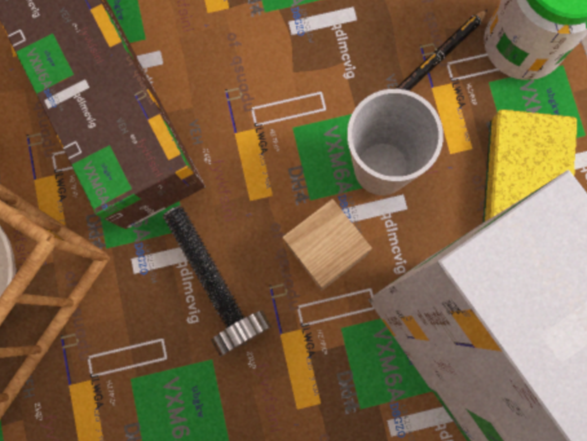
The real-world distance between the cup seen at (393, 140) and the pencil seen at (442, 52) is approximately 0.09m.
The depth of the block seen at (327, 245) is 0.48m.
The box seen at (570, 373) and the spot at (360, 97) sit about 0.39m from each other.
